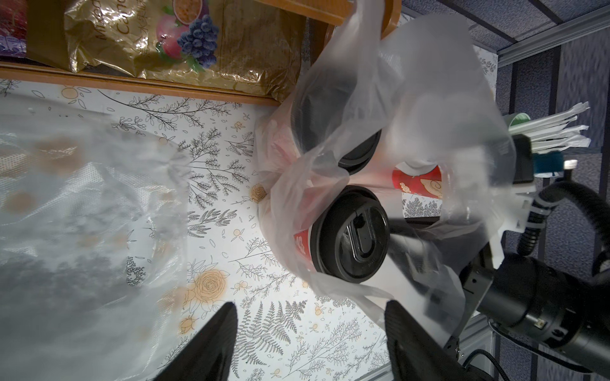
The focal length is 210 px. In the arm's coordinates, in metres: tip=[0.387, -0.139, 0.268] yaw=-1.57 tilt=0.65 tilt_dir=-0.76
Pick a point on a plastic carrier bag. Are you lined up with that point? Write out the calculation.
Plastic carrier bag: pixel (94, 196)
Spot straight below the gripper: (230, 223)
Gap right in the picture: about -0.148 m
Gap up in the picture: about 0.042 m
Picture right, in the arm's axes = (cos(yaw), sin(yaw)) = (cos(-1.57), sin(-1.57)) = (0.001, -1.000)
Picture up, in the arm's axes = (-sin(yaw), cos(yaw)) = (1.000, 0.001)
Move = gap right * picture right + gap up * picture up = -0.148 * (0.001, -1.000) + 0.042 * (1.000, 0.001) = (0.042, 0.148) m
Goal = tip + move = (0.387, -0.139) + (0.042, 0.148) = (0.429, 0.009) m
Distance to move = sqrt(0.042^2 + 0.148^2) = 0.154 m
Lined up (within 0.02 m)? 0.154 >= 0.02, so no
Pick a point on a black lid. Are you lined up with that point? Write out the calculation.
Black lid: pixel (320, 101)
Spot straight below the gripper: (230, 223)
Gap right in the picture: about 0.038 m
Gap up in the picture: about 0.109 m
Picture right, in the arm's axes = (cos(yaw), sin(yaw)) = (cos(-1.57), sin(-1.57)) = (0.001, -1.000)
Picture up, in the arm's axes = (-sin(yaw), cos(yaw)) = (1.000, 0.001)
Move = gap right * picture right + gap up * picture up = 0.038 * (0.001, -1.000) + 0.109 * (1.000, 0.001) = (0.109, -0.038) m
Goal = tip + move = (0.387, -0.139) + (0.109, -0.038) = (0.496, -0.177) m
Distance to move = sqrt(0.109^2 + (-0.038)^2) = 0.115 m
Lined up (within 0.02 m)? 0.115 >= 0.02, so no
